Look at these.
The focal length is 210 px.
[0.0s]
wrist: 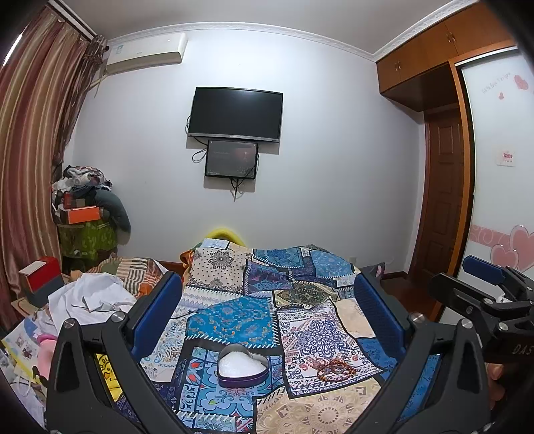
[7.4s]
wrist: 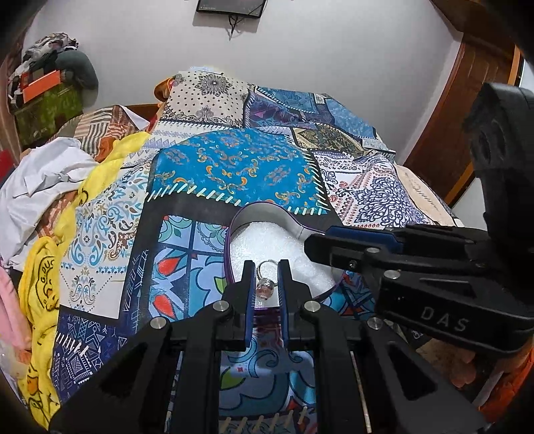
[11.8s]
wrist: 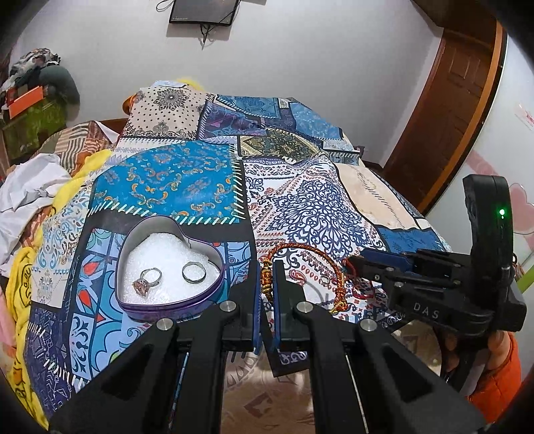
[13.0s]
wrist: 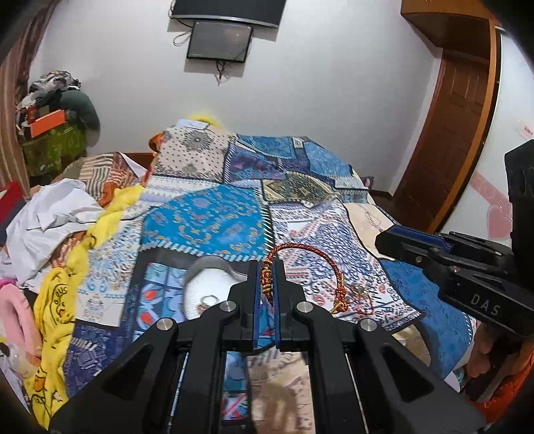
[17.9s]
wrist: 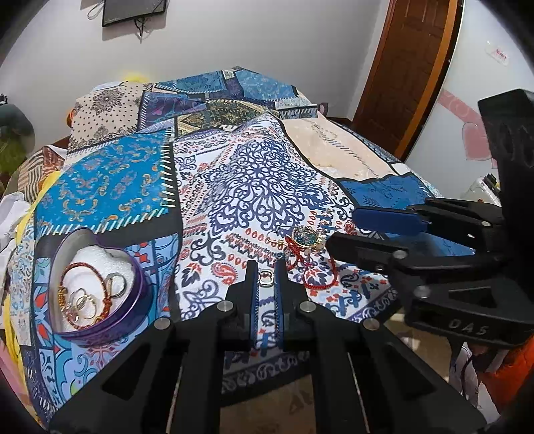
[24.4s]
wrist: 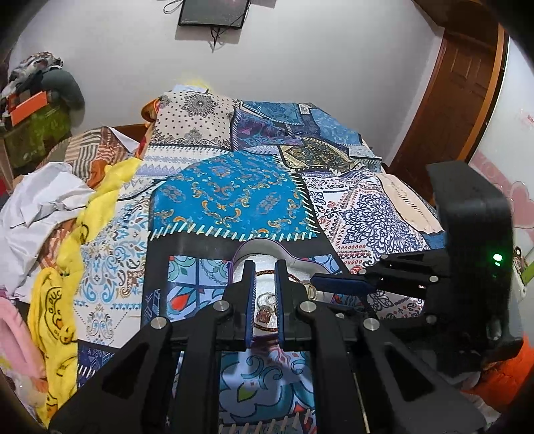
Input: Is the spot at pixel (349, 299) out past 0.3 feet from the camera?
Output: yes
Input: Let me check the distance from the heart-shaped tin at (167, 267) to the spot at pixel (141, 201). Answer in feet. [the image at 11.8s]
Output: 0.4 feet
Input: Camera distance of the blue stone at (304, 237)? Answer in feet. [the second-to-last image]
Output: 0.5 feet
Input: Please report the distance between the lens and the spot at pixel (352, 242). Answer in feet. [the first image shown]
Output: 6.2 feet
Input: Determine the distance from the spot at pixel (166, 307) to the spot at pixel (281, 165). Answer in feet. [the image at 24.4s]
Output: 1.1 feet
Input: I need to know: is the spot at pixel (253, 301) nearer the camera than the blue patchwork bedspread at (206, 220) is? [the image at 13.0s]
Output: yes
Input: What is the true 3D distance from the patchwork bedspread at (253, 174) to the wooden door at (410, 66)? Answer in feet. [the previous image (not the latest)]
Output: 6.4 feet
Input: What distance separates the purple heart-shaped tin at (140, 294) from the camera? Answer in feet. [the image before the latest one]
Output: 0.4 feet
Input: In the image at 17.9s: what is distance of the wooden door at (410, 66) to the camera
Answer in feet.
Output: 3.5 feet
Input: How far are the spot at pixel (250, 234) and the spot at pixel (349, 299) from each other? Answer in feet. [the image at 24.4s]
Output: 0.4 feet
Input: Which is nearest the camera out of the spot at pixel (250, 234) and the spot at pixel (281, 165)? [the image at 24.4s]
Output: the spot at pixel (250, 234)
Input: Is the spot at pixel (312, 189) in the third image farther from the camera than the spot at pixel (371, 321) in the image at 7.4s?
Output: yes
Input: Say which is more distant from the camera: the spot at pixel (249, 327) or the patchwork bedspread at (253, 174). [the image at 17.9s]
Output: the patchwork bedspread at (253, 174)
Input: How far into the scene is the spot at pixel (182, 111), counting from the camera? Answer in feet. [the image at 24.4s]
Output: 1.6 feet
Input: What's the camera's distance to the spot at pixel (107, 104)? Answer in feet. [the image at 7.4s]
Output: 3.3 feet
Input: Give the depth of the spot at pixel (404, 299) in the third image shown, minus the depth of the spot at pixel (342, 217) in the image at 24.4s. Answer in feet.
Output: -0.6 feet
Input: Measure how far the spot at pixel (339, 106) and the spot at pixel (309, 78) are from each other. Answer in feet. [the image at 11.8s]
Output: 1.3 feet
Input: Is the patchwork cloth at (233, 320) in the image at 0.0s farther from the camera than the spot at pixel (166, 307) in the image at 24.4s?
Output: yes
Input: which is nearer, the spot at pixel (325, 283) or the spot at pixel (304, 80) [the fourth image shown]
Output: the spot at pixel (325, 283)
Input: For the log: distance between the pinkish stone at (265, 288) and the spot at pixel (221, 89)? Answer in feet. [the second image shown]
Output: 1.8 feet
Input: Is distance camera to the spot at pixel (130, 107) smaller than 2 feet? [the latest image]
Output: no
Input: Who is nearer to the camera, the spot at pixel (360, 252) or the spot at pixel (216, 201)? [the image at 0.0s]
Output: the spot at pixel (216, 201)
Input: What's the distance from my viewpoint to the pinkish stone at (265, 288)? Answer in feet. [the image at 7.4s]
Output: 0.4 feet
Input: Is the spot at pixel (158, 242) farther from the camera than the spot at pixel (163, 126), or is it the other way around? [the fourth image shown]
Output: the spot at pixel (163, 126)
